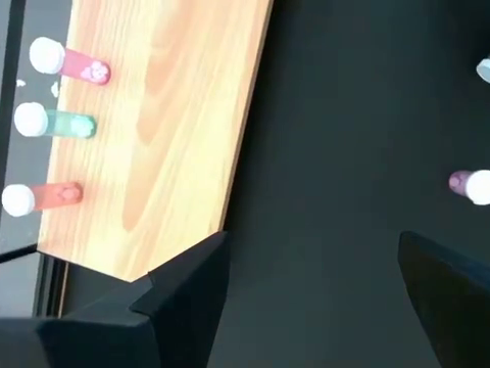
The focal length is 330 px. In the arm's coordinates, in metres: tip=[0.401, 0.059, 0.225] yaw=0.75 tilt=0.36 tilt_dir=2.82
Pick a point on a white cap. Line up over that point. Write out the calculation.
White cap: at (17, 198)
Where the gripper would land: (342, 197)
Offset right in the picture ≈ -0.281 m
Offset up in the picture ≈ 0.002 m
Picture right, in the arm's axes = (cos(yaw), sin(yaw)) = (cos(0.75), sin(0.75)) = (0.732, 0.682)
Picture up, in the arm's axes = (-sin(yaw), cos(yaw)) = (-0.682, 0.732)
Move = offset right * picture right + offset up * picture up = -0.281 * (0.732, 0.682) + 0.002 * (-0.682, 0.732) = (-0.207, -0.190) m
Goal = tip + move = (0.401, 0.059) + (-0.207, -0.190) = (0.194, -0.131) m
Distance to move = sqrt((-0.207)^2 + (-0.190)^2) = 0.281 m
Lined up before moving (within 0.02 m)? 0.281 >= 0.02, so no
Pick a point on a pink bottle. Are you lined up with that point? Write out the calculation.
Pink bottle: at (54, 59)
Where the gripper would land: (342, 197)
Offset right in the picture ≈ -0.230 m
Offset up in the picture ≈ 0.117 m
Picture right, in the arm's axes = (cos(yaw), sin(yaw)) = (cos(0.75), sin(0.75)) = (0.732, 0.682)
Picture up, in the arm's axes = (-sin(yaw), cos(yaw)) = (-0.682, 0.732)
Move = offset right * picture right + offset up * picture up = -0.230 * (0.732, 0.682) + 0.117 * (-0.682, 0.732) = (-0.248, -0.071) m
Goal = tip + move = (0.401, 0.059) + (-0.248, -0.071) = (0.153, -0.012) m
Distance to move = sqrt((-0.248)^2 + (-0.071)^2) = 0.258 m
Lined up (within 0.02 m)? 0.258 >= 0.02, so no
